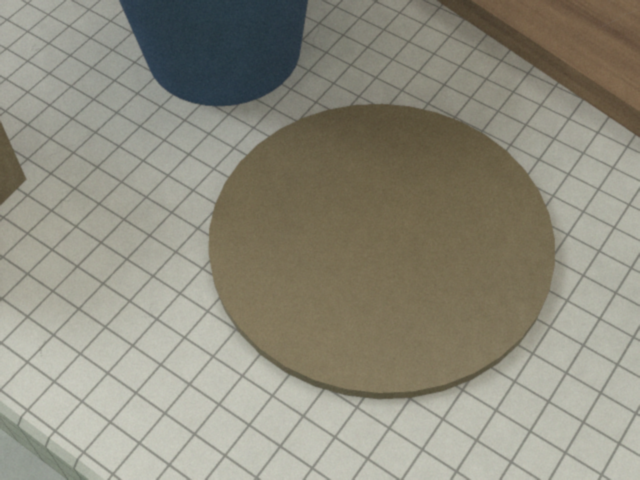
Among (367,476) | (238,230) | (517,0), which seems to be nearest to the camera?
(367,476)

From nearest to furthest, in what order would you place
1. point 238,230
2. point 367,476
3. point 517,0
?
point 367,476, point 238,230, point 517,0

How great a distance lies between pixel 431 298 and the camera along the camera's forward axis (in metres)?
0.255

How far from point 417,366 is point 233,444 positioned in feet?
0.167

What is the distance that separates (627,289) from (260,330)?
4.00 inches

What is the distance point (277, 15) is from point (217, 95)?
0.036m

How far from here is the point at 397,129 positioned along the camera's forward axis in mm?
288

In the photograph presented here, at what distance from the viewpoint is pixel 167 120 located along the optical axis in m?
0.297

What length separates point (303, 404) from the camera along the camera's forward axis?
24.3cm

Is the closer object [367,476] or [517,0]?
[367,476]

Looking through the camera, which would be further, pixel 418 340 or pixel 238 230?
pixel 238 230

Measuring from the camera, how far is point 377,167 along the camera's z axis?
28.0 centimetres

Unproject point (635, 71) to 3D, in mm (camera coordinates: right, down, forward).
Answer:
(98, -52, 293)

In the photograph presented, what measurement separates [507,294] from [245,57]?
0.103 meters

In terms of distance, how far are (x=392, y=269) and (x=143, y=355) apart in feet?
0.233

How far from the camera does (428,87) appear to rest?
0.303 meters

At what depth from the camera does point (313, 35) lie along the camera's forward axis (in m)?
0.317

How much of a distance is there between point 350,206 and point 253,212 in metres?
0.028

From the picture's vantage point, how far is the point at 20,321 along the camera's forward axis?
0.845 ft

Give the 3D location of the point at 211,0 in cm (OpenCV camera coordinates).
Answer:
(-2.9, -6.4, 25.4)

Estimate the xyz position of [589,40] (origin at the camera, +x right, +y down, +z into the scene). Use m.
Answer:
(0.086, -0.063, 0.301)

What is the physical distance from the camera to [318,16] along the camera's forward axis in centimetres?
32.2
